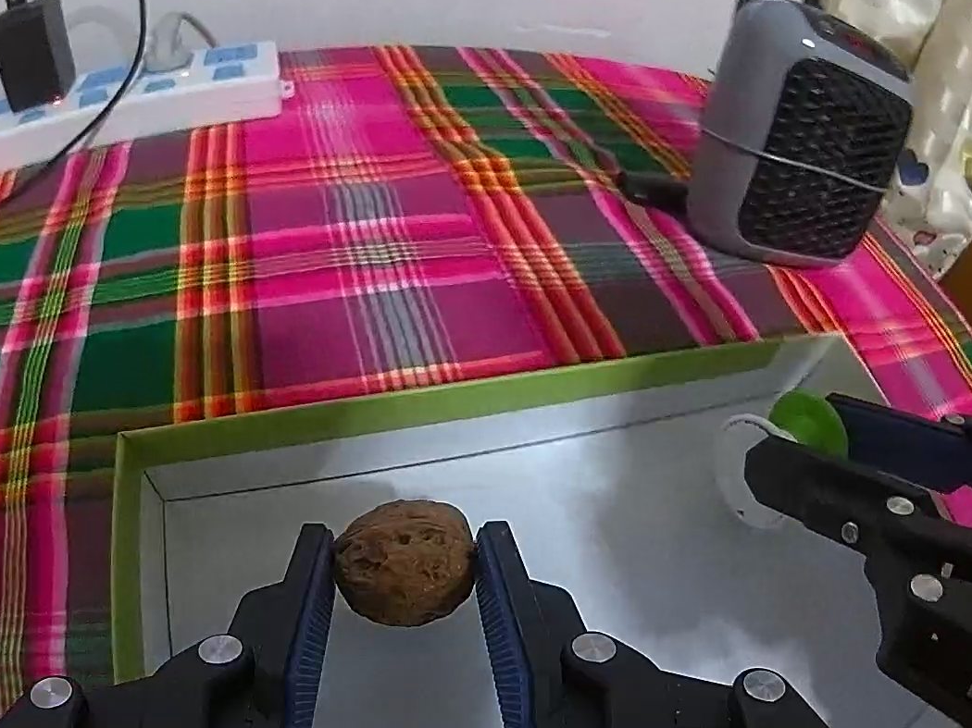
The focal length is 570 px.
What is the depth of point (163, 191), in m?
0.241
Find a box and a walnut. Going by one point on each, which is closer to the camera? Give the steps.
Box: at (312, 428), depth ~ 13.8 cm
Walnut: at (402, 564), depth ~ 10.4 cm
Comparison: 10.4 < 13.8
Answer: walnut
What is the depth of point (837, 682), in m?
0.123
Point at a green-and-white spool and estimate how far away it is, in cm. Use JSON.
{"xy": [807, 421], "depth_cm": 13.6}
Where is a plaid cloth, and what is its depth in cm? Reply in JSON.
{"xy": [312, 248], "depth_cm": 21.9}
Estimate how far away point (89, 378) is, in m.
0.173
